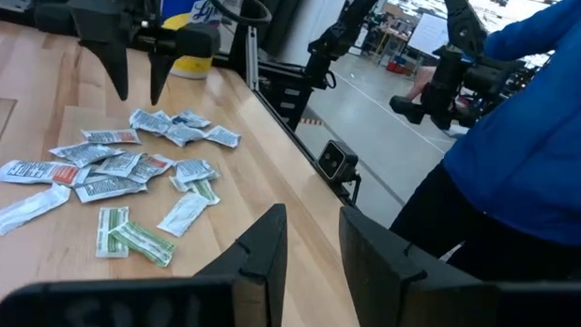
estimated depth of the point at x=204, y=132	16.2 in
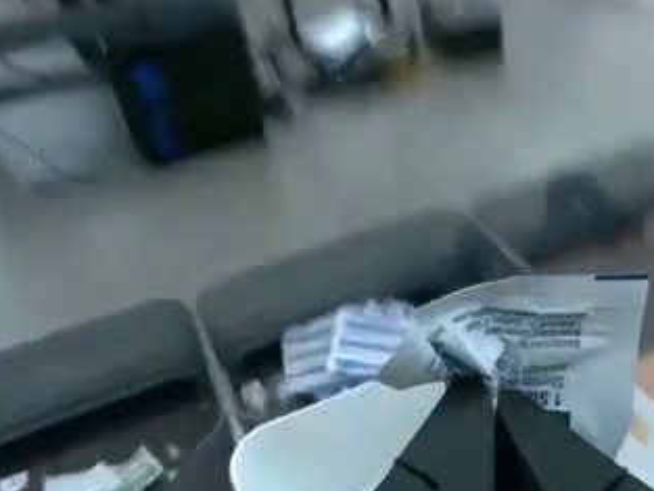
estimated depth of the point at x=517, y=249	20.8 in
